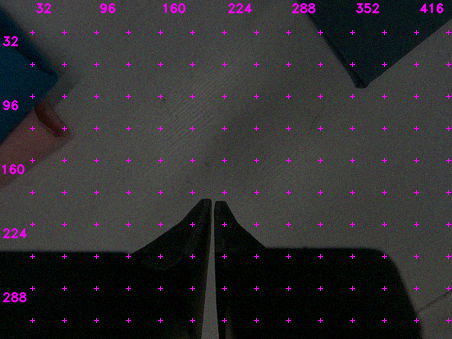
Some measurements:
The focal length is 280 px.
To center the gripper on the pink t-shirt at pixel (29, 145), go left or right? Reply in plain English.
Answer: I'd say left.
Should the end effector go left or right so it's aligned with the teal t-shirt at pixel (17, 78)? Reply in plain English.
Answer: From what I can see, left.
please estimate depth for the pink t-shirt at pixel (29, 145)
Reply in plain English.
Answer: Approximately 28.0 centimeters.
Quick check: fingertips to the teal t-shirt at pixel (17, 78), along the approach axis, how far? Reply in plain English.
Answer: 13.7 centimeters or so.
